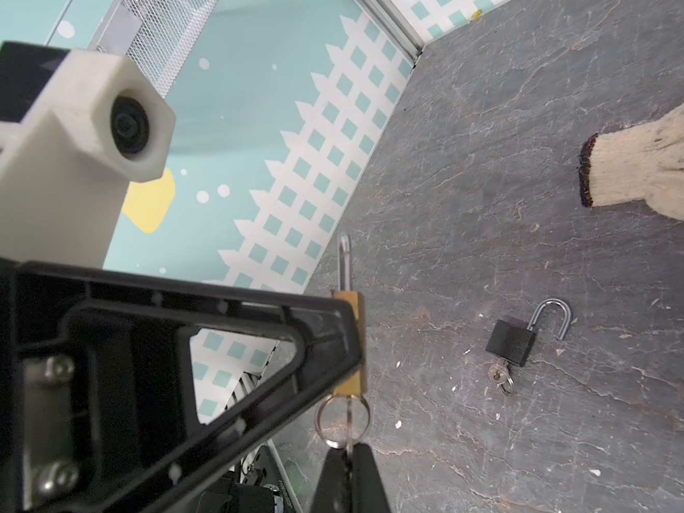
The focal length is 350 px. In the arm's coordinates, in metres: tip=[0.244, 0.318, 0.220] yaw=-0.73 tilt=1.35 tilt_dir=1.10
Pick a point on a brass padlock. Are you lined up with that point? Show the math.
Brass padlock: pixel (361, 352)
Spot straight below the gripper: (347, 470)
Error right in the picture ≈ 0.024 m
Error up in the picture ≈ 0.016 m
Picture right, in the arm's axes = (cos(yaw), sin(yaw)) = (cos(-0.73), sin(-0.73)) = (0.745, -0.667)
Picture up, in the arm's axes = (-sin(yaw), cos(yaw)) = (0.667, 0.745)
Move = error right × picture right + error up × picture up = 0.024 × (0.745, -0.667) + 0.016 × (0.667, 0.745) = (0.029, -0.004) m
New position = tip + move = (0.244, 0.318) + (0.029, -0.004) = (0.273, 0.314) m
Distance to move = √(0.029² + (-0.004)²) = 0.029 m
Lined up (within 0.02 m)? 0.029 ≥ 0.02, so no
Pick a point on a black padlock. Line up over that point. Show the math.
Black padlock: pixel (511, 341)
Spot straight below the gripper: (347, 470)
Error right in the picture ≈ -0.014 m (measured in the arm's xy plane; from this camera angle, the point appears right of the landing spot)
Error up in the picture ≈ 0.128 m
Picture right, in the arm's axes = (cos(yaw), sin(yaw)) = (cos(-0.73), sin(-0.73)) = (0.745, -0.667)
Picture up, in the arm's axes = (-sin(yaw), cos(yaw)) = (0.667, 0.745)
Move = error right × picture right + error up × picture up = -0.014 × (0.745, -0.667) + 0.128 × (0.667, 0.745) = (0.075, 0.105) m
New position = tip + move = (0.244, 0.318) + (0.075, 0.105) = (0.319, 0.423) m
Distance to move = √(0.075² + 0.105²) = 0.129 m
Lined up already (within 0.02 m)? 0.129 ≥ 0.02, so no
